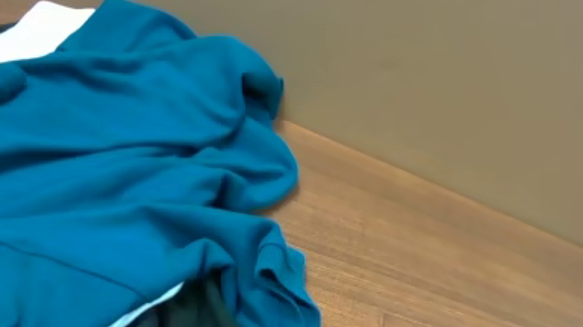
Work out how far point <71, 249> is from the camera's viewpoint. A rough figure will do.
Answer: 29 centimeters
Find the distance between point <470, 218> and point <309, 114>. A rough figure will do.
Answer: 24 centimeters
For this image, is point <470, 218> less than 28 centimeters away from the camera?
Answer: No
